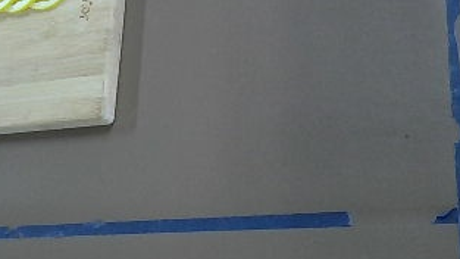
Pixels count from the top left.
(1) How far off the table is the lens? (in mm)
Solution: 432
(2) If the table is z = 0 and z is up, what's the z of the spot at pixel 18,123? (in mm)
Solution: 16
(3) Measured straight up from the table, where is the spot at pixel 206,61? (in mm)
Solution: 0
